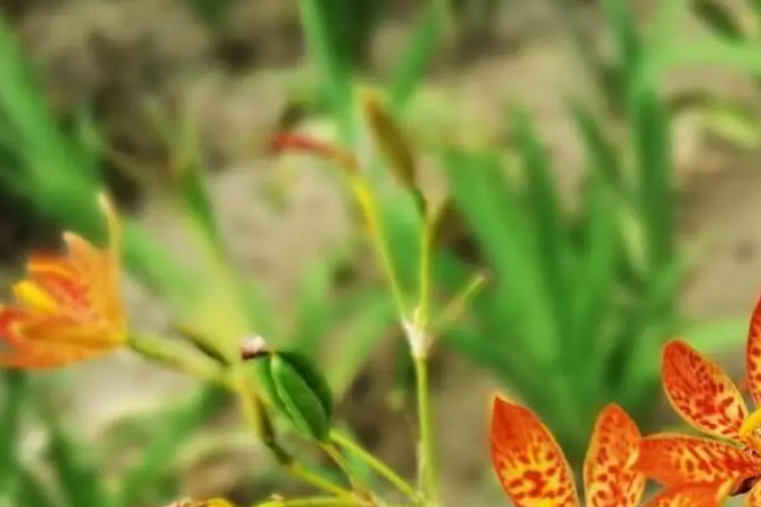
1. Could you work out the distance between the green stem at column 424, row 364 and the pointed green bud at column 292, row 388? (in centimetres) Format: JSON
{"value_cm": 3.1}
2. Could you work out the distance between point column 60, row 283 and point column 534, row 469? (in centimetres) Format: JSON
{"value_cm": 13.5}
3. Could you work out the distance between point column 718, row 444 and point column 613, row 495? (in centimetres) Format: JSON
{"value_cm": 2.2}
